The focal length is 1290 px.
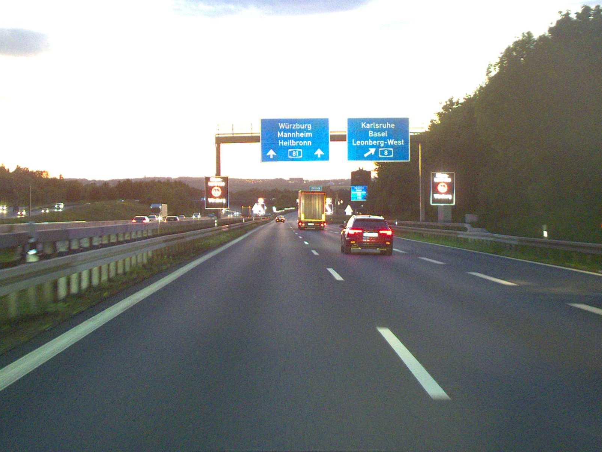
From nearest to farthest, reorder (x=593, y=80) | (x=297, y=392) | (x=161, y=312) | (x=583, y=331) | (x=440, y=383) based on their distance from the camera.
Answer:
1. (x=297, y=392)
2. (x=440, y=383)
3. (x=583, y=331)
4. (x=161, y=312)
5. (x=593, y=80)

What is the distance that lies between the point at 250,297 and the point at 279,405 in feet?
39.0

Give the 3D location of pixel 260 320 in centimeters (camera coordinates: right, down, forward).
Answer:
(-55, 127, 1743)

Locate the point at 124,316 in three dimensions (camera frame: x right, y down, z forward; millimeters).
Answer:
(-2419, 1236, 17654)

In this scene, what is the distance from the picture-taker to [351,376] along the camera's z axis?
465 inches

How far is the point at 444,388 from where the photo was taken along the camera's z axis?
11.0 meters

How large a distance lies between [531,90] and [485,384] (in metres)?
60.7

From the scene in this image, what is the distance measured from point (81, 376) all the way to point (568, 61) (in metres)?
62.5

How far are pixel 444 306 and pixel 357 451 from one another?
41.3 ft

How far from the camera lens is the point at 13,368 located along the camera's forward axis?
11902 mm

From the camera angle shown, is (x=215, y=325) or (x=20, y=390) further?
(x=215, y=325)

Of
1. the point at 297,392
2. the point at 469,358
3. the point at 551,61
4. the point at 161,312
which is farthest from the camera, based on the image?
the point at 551,61

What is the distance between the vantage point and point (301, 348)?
1403 cm

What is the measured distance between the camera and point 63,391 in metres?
10.6

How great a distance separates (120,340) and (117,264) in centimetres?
1282

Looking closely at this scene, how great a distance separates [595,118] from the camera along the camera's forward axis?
6272 cm

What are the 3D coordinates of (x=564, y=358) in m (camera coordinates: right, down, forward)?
(2.72, 1.37, 13.37)

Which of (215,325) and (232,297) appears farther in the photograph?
(232,297)

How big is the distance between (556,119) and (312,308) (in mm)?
54587

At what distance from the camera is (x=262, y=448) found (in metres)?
8.17

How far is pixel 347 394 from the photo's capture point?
1056 centimetres

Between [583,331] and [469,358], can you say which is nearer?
[469,358]

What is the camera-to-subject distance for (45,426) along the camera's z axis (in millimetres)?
8863
